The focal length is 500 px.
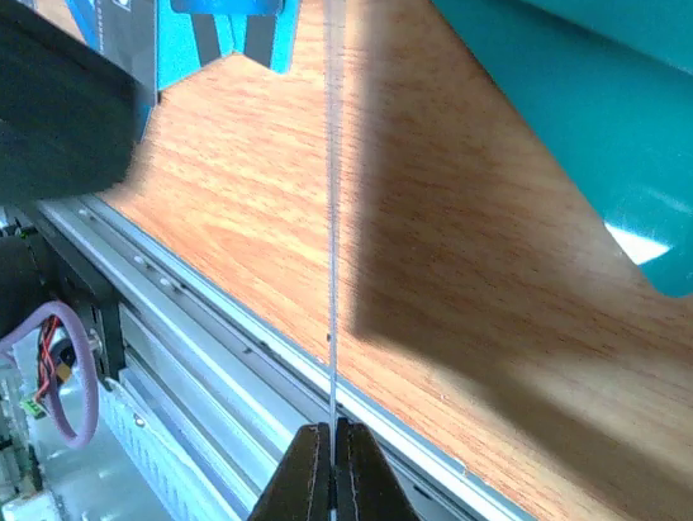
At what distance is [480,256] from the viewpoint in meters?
0.097

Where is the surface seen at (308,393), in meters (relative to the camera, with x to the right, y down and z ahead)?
(-0.014, 0.048, 0.179)

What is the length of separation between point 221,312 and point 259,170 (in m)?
0.094

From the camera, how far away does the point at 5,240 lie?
0.299 meters

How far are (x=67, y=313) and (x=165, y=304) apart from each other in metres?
0.074

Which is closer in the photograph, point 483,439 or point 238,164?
point 483,439

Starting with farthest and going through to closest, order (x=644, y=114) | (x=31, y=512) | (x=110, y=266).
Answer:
1. (x=31, y=512)
2. (x=110, y=266)
3. (x=644, y=114)

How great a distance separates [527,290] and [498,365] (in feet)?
0.059

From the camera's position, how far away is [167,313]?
8.74 inches

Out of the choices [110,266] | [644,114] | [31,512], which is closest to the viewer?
[644,114]

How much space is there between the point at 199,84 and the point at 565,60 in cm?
11.4

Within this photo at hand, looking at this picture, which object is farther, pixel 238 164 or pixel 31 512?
pixel 31 512

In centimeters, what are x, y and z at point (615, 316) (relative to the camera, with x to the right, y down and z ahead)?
(4.4, 0.9, 8.2)

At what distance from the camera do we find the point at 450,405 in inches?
4.41

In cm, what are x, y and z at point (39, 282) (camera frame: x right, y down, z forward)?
(-18.7, 1.3, 29.5)

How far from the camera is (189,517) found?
0.251m

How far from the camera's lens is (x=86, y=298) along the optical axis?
0.265 m

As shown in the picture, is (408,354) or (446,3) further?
(408,354)

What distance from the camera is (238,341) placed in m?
0.205

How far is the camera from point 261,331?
198mm

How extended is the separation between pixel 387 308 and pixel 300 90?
57 mm

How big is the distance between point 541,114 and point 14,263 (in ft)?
1.017

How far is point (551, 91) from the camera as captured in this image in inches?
3.12
